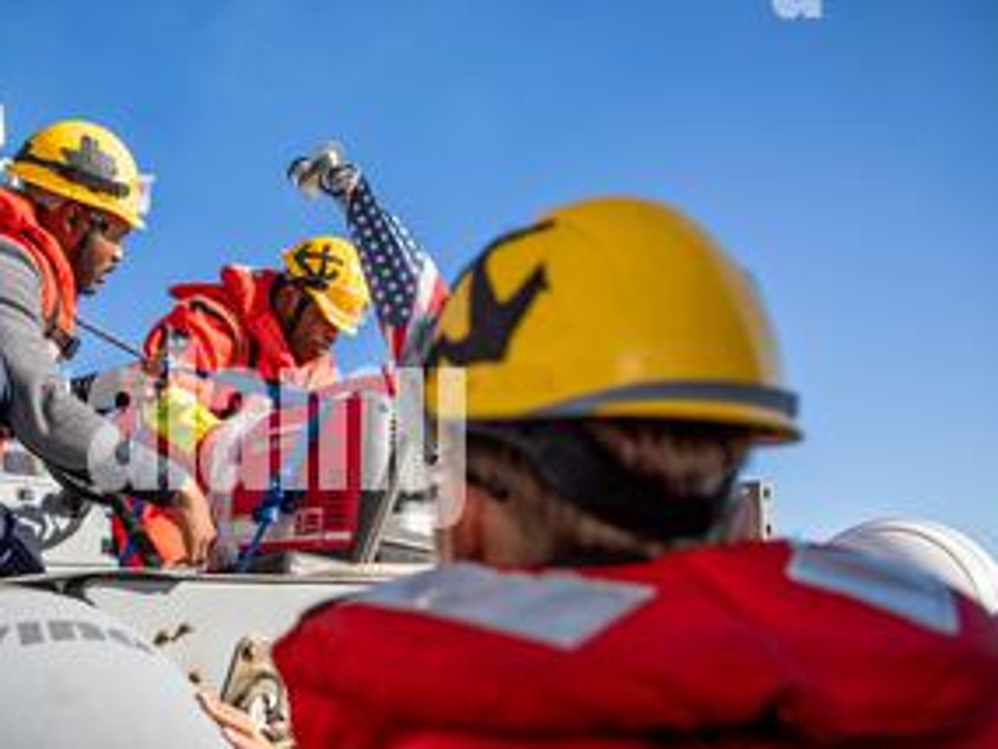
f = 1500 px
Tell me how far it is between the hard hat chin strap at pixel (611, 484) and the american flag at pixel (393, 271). The straight-line distance between the hard hat chin strap at pixel (611, 484) and the american flag at pixel (393, 271) is 2.24 metres.
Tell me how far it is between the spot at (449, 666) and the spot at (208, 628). The straight-line distance between the spot at (449, 666) and the spot at (208, 628) is 1.10 metres.
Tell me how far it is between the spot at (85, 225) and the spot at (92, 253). The straight-line distance between the spot at (85, 225) and the spot at (92, 253) is 0.06 metres.
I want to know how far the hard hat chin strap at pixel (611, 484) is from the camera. The hard hat chin strap at pixel (611, 484) appears at a camera distance of 1.30 metres.
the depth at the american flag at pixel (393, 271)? The american flag at pixel (393, 271) has a depth from the camera of 3.48 metres.
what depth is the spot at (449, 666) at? Relative to the camera, the spot at (449, 666) sits at a depth of 1.19 metres.
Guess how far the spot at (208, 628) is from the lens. The photo places the spot at (208, 628) at a depth of 2.26 metres.
